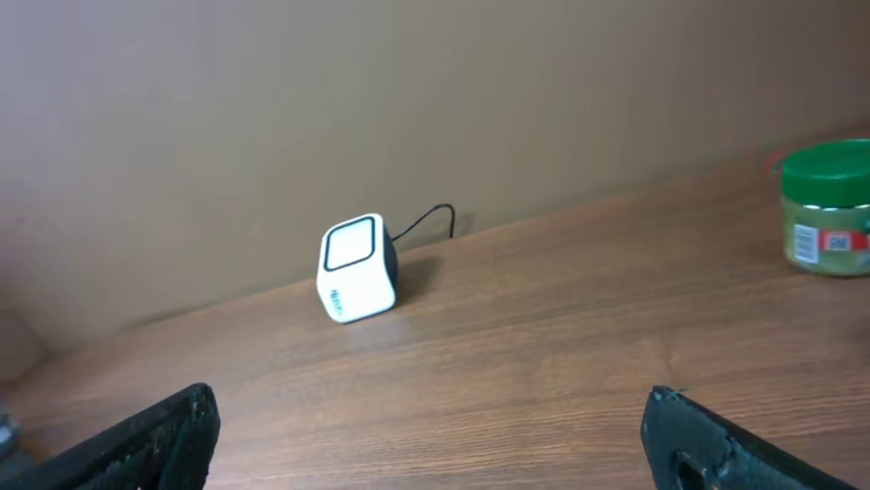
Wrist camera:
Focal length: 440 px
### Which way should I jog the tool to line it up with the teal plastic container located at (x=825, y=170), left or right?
right

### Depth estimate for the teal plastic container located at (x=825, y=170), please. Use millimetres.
306 mm

